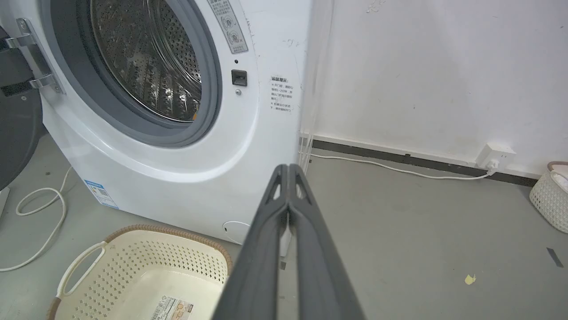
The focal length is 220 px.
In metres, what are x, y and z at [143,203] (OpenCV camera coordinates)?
(-0.388, 0.132, 0.599)

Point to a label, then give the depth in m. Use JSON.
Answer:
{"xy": [174, 309], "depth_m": 0.492}

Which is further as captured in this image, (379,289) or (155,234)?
(379,289)

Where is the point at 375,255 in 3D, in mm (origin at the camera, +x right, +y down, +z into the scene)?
(271, 285, 618)

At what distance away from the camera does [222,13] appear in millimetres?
274

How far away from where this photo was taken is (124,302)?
498 mm

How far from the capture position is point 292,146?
347 millimetres

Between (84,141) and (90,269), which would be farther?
(84,141)

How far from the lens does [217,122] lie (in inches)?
15.08

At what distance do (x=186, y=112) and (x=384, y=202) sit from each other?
2.292ft

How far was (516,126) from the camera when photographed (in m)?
0.73

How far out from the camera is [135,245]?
0.51 meters

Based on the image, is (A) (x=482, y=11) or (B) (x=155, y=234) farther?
(A) (x=482, y=11)

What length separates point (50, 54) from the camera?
0.39 metres

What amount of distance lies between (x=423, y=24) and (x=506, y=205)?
0.72m

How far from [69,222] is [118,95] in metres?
0.49

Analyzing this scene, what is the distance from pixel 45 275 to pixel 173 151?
523mm

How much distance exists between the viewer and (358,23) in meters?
0.68
